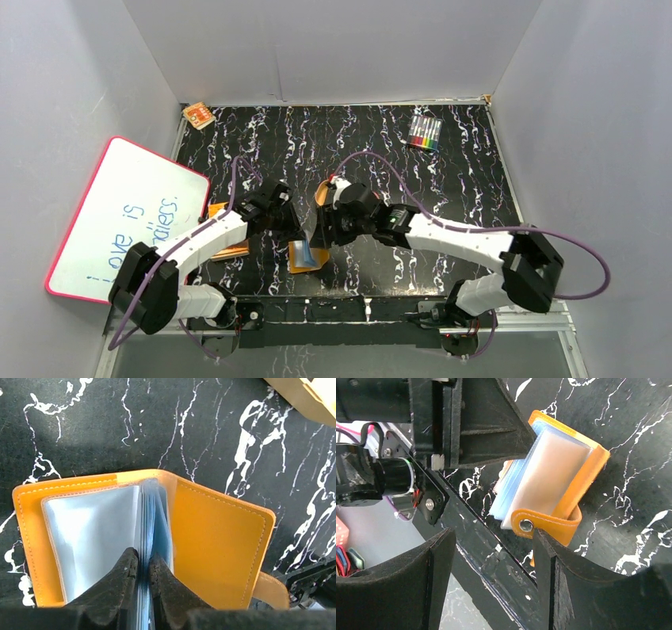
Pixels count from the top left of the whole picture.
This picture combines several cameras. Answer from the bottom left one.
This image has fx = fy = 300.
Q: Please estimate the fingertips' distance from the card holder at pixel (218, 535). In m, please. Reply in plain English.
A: Around 0.047 meters to the card holder at pixel (218, 535).
